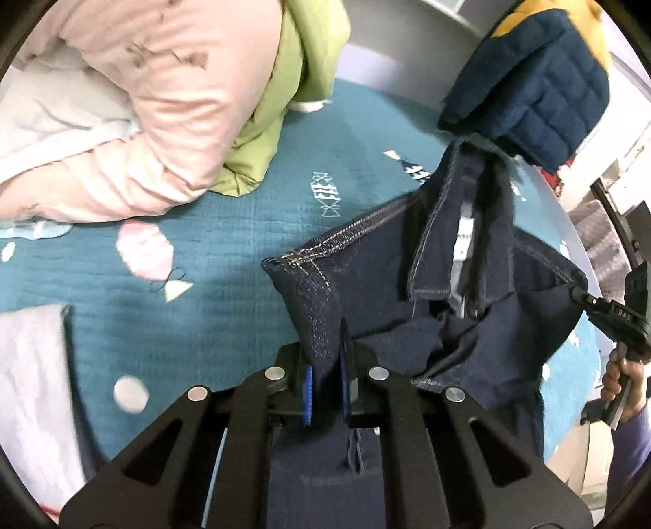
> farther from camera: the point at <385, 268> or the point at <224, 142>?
The point at <224, 142>.
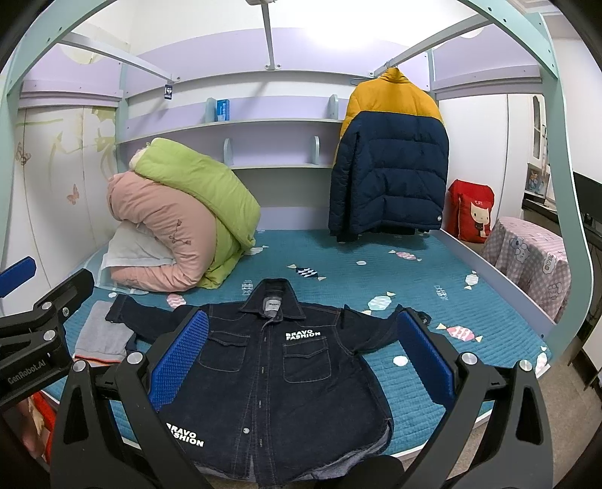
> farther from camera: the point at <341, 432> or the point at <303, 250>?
The point at <303, 250>.
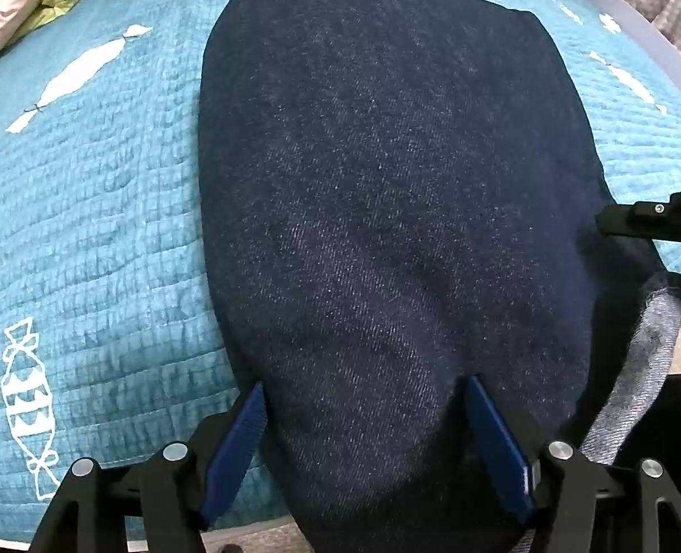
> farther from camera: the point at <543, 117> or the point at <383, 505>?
The point at <543, 117>.
